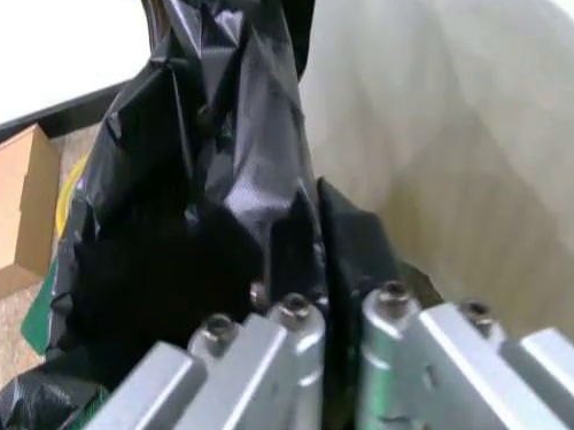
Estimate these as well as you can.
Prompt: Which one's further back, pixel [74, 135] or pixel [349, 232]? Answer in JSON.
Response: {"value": "pixel [74, 135]"}

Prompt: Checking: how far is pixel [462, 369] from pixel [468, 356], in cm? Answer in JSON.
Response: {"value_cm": 0.4}

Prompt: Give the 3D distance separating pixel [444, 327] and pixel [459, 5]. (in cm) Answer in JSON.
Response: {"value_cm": 15.9}

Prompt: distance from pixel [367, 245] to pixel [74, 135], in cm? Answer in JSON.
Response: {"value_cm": 68.7}

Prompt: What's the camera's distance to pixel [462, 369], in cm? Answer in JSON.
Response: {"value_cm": 6.8}

